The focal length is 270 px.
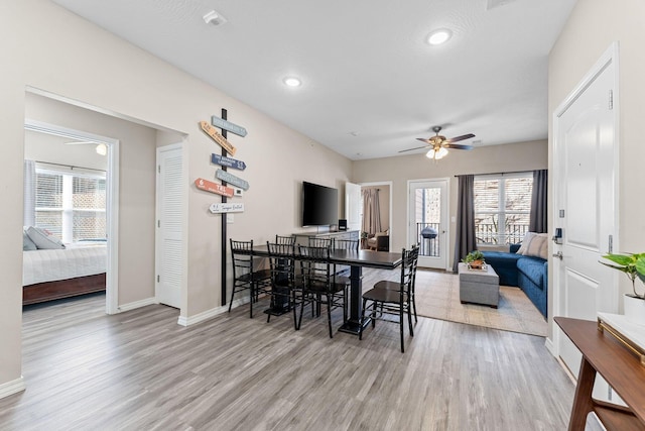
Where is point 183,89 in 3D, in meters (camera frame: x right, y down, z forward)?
(-1.52, -1.38, 2.93)

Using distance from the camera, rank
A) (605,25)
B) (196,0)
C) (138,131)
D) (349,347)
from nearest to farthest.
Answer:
(605,25)
(196,0)
(349,347)
(138,131)

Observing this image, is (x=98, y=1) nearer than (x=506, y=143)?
Yes

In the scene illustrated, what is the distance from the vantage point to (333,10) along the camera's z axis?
80.7 inches

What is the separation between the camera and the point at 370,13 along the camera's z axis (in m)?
2.07

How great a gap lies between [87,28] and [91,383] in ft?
9.15

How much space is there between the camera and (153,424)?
158 centimetres

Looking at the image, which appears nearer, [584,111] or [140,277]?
[584,111]

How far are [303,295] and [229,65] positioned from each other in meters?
2.58

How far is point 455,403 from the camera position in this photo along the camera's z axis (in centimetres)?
177

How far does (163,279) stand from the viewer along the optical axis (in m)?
3.72

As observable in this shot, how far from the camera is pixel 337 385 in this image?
6.45 ft

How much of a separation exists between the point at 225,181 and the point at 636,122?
346 cm

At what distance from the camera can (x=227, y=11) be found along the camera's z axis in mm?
2084

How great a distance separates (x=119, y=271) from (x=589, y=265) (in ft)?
15.3

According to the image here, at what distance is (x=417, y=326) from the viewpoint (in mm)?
3021

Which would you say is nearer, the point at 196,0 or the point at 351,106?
the point at 196,0

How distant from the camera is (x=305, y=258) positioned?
116 inches

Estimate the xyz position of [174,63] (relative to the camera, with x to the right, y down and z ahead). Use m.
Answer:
(-1.54, -1.59, 2.79)

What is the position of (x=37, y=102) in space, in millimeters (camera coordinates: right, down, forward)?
(-2993, -1186, 2807)

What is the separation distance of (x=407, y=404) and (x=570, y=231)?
5.85 ft

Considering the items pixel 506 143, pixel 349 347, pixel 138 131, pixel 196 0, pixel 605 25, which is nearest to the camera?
pixel 605 25

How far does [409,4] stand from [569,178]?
182 centimetres
